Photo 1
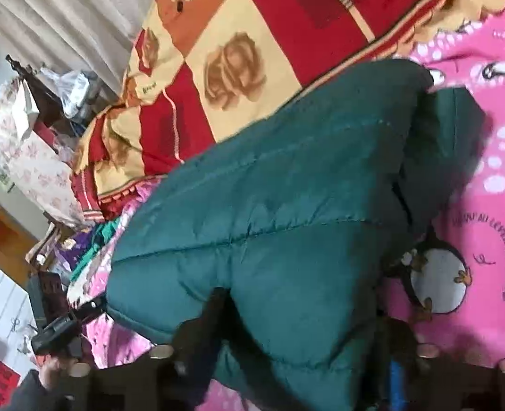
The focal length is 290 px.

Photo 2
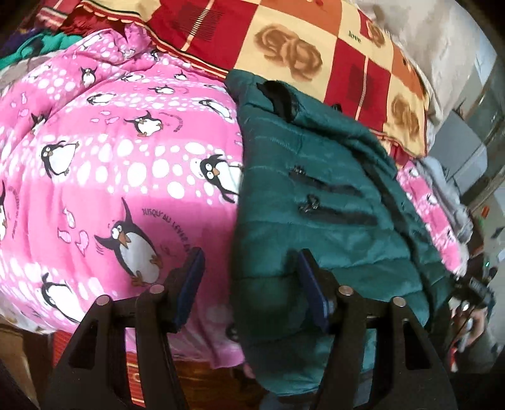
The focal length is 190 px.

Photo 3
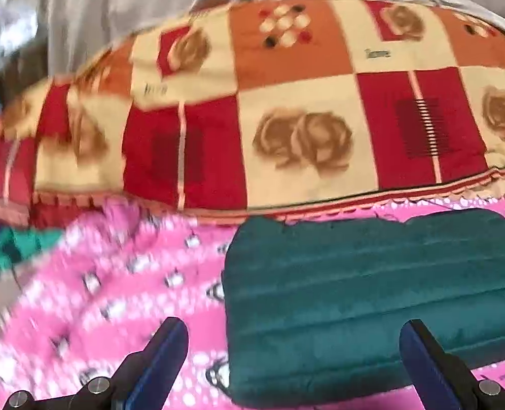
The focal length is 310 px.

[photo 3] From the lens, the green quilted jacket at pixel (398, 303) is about 267 millimetres away.
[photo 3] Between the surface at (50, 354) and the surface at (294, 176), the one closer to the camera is the surface at (50, 354).
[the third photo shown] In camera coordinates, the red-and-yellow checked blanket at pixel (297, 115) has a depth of 634 millimetres.
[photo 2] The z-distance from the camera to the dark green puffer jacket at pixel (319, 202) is 173 millimetres.
